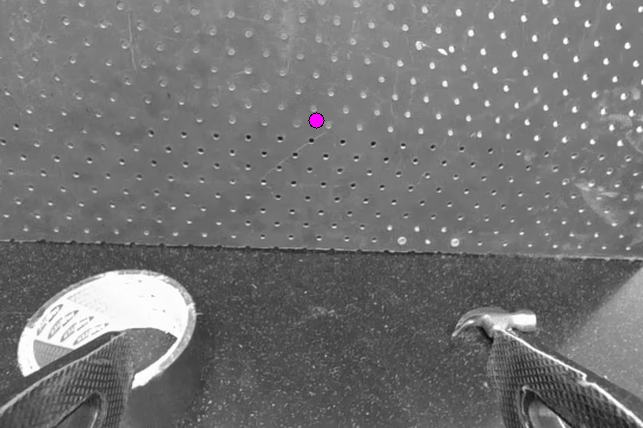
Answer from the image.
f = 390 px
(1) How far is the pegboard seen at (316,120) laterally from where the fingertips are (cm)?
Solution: left: 1.4
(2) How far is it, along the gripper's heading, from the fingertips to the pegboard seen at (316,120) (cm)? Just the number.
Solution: 22.9
